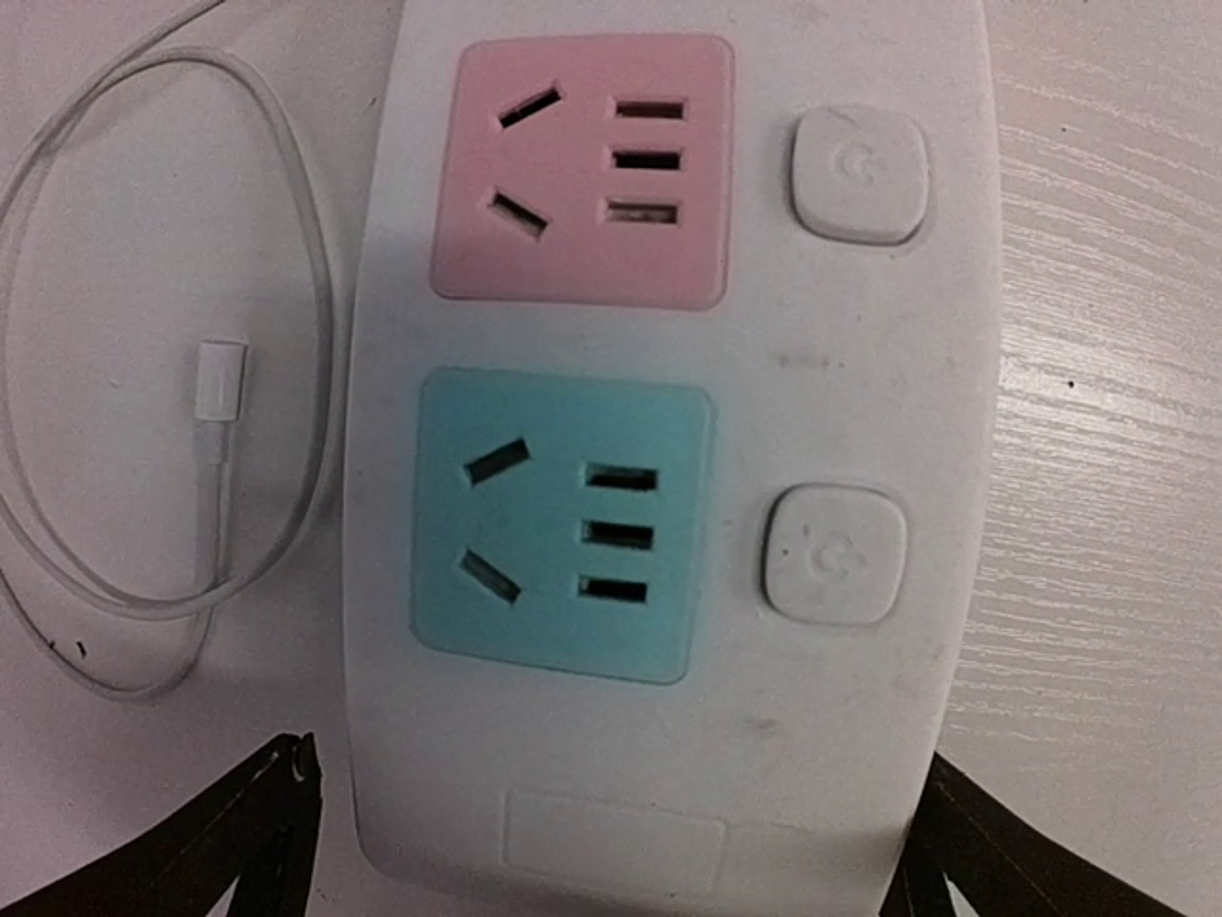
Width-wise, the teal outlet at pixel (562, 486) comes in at 32 mm.
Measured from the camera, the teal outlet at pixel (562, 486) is 68 mm away.
